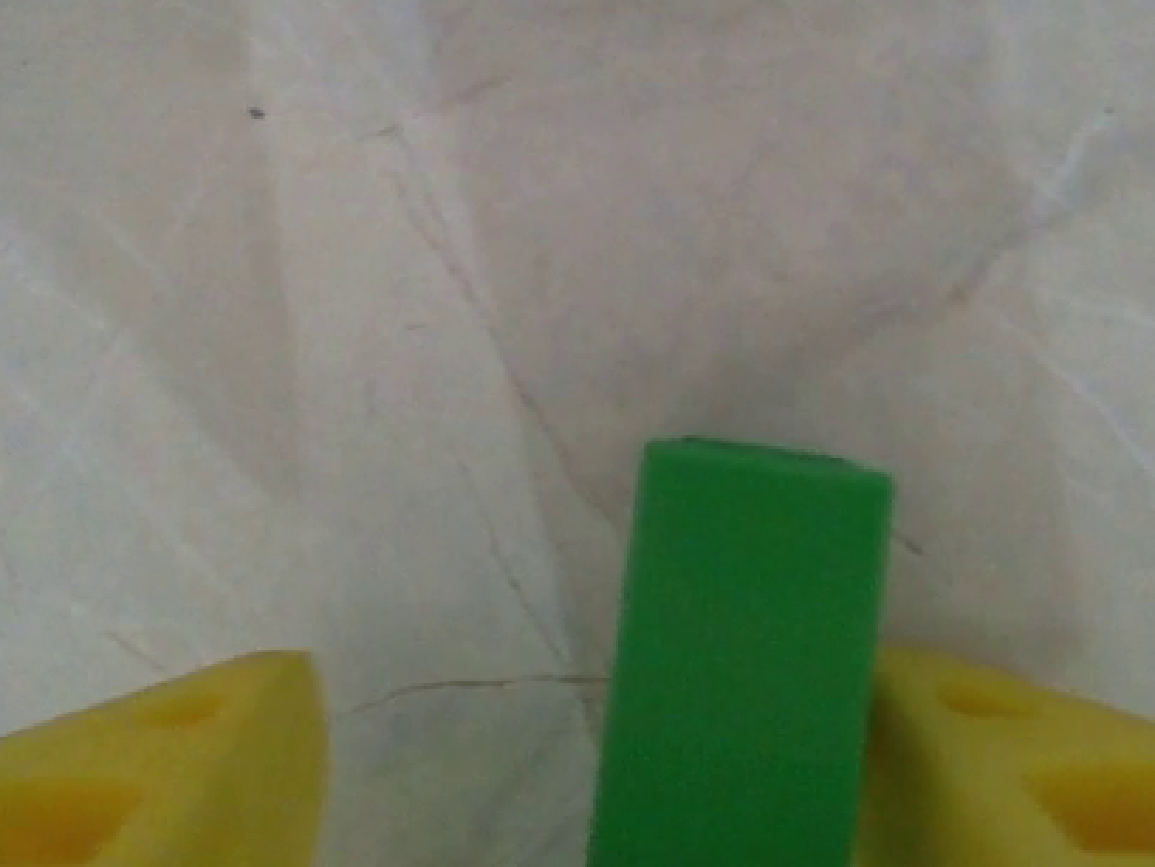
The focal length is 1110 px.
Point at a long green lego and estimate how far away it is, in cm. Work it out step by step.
Pixel: (758, 546)
Edges: (612, 697), (864, 729)
Size in the image = √((864 − 612)² + (729 − 697)²) = 254 px
Real size ≈ 1.7 cm
Distance = focal length × real size ÷ size in the image = 1110 × 1.7 ÷ 254 = 7.4 cm
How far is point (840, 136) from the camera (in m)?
0.10
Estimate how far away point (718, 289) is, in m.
0.10
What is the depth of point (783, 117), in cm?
10.1
